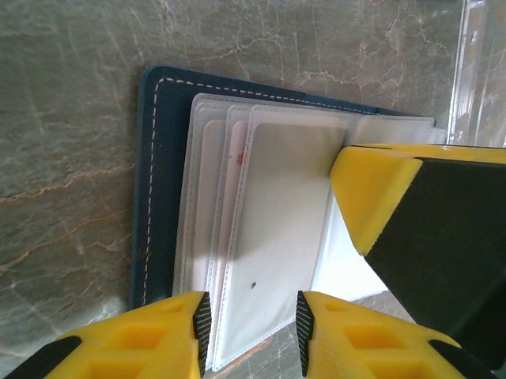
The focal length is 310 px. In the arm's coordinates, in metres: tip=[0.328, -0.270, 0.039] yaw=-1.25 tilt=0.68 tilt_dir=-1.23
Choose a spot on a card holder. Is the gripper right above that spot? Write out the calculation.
Card holder: at (159, 198)
Going straight down, the gripper lands at: (220, 275)
Error right in the image: about -0.015 m
Error up in the image: about 0.032 m
Image right, in the arm's axes = (cos(yaw), sin(yaw)) = (cos(-1.25), sin(-1.25)) = (0.315, -0.949)
Image up, in the arm's axes = (-sin(yaw), cos(yaw)) = (0.949, 0.315)
Move = error right * image right + error up * image up = -0.015 * (0.315, -0.949) + 0.032 * (0.949, 0.315) = (0.026, 0.024) m
Target = tip + move = (0.328, -0.270) + (0.026, 0.024) = (0.354, -0.246) m
Distance to move = sqrt(0.026^2 + 0.024^2) = 0.035 m
Lined up (within 0.02 m)? 0.035 >= 0.02, so no
